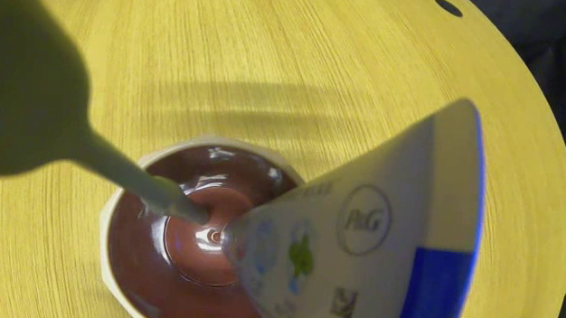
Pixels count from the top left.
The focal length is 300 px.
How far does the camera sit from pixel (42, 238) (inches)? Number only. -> 7.9
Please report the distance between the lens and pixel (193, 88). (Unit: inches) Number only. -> 11.2
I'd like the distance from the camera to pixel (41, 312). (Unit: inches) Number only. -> 6.9
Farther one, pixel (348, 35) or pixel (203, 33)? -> pixel (348, 35)
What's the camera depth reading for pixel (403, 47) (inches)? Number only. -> 15.4
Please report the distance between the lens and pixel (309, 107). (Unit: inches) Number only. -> 11.6
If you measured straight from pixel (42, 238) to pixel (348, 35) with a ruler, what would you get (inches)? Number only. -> 18.3
